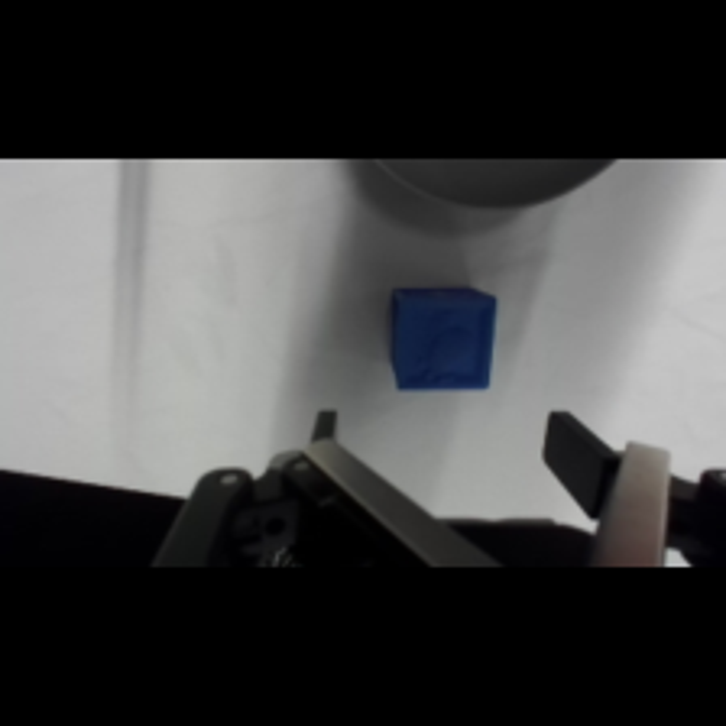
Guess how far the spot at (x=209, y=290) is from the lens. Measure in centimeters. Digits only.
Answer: 27.0
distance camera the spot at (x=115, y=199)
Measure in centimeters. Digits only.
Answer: 25.2
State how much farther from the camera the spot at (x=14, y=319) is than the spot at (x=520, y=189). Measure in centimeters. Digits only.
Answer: 5.6
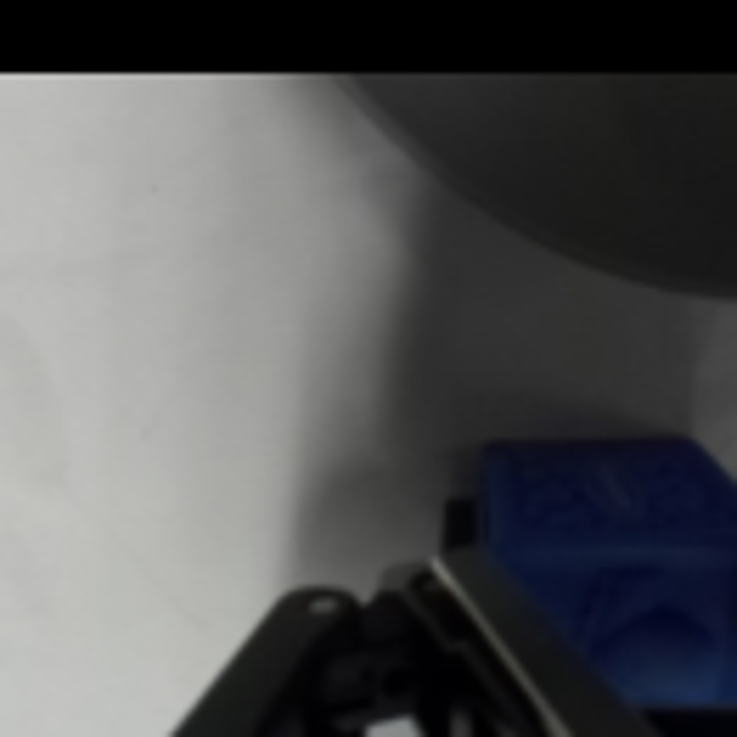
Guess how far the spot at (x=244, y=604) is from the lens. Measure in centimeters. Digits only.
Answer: 19.0
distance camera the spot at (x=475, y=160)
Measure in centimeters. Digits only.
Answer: 10.2
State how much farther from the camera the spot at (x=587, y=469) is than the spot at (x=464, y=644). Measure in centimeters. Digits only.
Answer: 5.3
